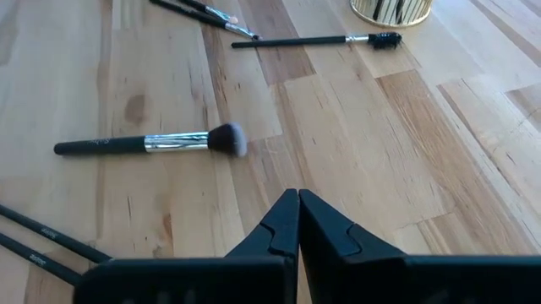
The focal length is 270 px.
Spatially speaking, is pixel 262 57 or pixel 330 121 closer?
pixel 330 121

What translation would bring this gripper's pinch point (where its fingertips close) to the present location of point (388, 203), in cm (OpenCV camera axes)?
(6.1, 1.4, 6.6)

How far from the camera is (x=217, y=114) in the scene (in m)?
0.214

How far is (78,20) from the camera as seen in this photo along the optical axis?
10.99 inches

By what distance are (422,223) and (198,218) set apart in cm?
14.0

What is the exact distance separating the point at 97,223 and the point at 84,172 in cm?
4.2

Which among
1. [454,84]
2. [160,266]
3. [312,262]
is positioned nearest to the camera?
[160,266]

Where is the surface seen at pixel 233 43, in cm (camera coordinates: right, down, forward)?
(-4.0, -10.0, 25.0)

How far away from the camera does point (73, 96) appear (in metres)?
0.229

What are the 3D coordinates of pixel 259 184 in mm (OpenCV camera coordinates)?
(-12, 21, 184)

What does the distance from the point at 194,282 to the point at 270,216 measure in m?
0.045

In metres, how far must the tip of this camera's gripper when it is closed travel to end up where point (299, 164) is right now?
0.082

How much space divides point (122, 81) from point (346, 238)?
0.792ft

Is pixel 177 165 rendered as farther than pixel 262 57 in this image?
No

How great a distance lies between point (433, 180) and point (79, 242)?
230 mm

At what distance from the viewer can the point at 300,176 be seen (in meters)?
0.186

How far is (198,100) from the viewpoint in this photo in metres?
0.222

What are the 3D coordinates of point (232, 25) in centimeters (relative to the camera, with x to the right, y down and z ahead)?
(-4.2, -12.2, 26.0)

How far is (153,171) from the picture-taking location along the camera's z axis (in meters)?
0.192

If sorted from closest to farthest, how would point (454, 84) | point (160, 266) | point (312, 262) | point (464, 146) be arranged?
point (160, 266), point (312, 262), point (464, 146), point (454, 84)

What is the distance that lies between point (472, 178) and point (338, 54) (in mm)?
142

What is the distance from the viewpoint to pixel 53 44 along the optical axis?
26.2 centimetres

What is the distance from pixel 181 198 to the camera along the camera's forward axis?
181mm

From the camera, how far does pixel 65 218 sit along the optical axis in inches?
7.00

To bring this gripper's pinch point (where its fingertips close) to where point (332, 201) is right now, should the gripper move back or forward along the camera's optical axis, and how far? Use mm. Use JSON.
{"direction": "forward", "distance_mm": 68}

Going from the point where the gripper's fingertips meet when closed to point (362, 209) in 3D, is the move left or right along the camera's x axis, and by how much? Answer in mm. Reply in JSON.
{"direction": "right", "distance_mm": 44}
